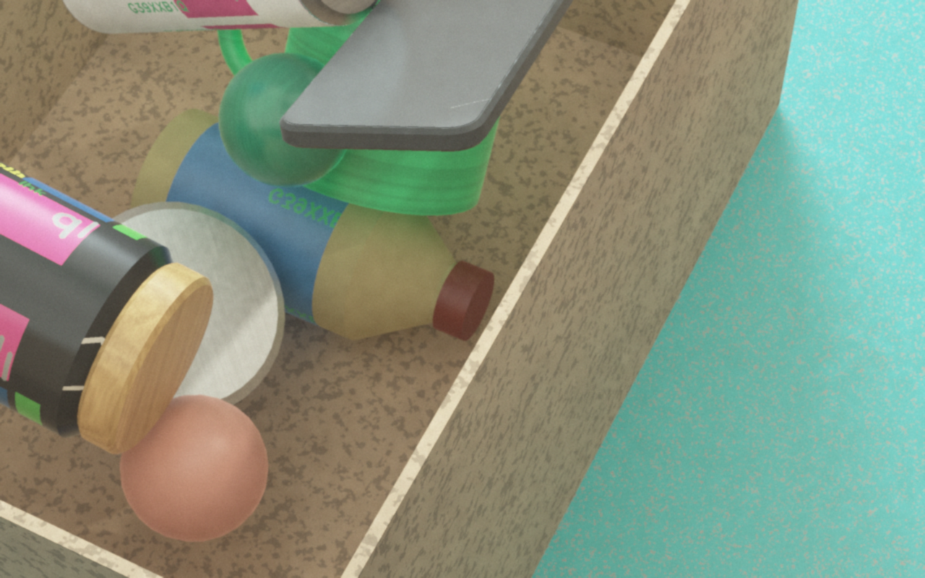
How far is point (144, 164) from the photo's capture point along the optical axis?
79.1 cm

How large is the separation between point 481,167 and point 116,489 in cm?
19.5

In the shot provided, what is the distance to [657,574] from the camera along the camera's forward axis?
2.484 ft

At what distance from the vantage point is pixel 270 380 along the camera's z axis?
0.81m

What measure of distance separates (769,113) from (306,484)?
268 mm

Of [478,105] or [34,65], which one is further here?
[34,65]

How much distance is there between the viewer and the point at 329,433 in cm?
79.1

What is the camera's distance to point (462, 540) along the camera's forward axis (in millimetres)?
619

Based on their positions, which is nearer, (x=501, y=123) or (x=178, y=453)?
(x=178, y=453)

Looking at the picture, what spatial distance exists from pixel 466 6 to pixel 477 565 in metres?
0.19

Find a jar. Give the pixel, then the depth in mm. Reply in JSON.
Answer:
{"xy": [90, 317], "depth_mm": 637}

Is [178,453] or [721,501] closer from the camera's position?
[178,453]

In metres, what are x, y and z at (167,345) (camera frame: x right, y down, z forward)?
(-0.100, 0.019, 0.658)

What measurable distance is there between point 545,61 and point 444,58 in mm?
258

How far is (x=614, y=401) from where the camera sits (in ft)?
2.56

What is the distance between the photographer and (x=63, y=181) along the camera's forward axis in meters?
0.86

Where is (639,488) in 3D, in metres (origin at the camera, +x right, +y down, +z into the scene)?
(0.071, 0.080, 0.778)

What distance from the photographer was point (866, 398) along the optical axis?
0.80m

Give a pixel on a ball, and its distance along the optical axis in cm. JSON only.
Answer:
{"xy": [196, 469], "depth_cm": 68.6}
